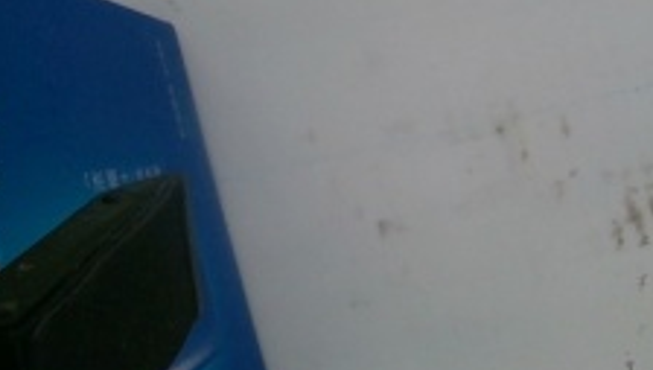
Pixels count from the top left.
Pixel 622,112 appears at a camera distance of 29.1 cm.
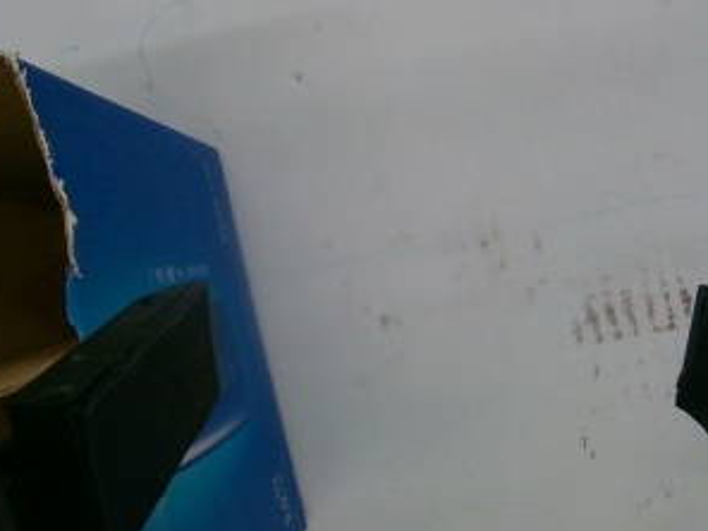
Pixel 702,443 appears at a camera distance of 29.9 cm.
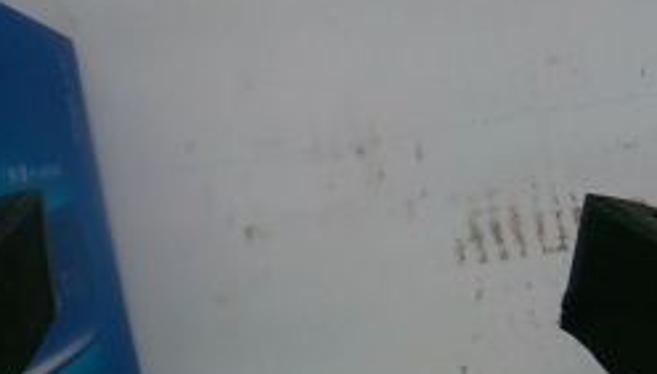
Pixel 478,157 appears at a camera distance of 32.8 cm.
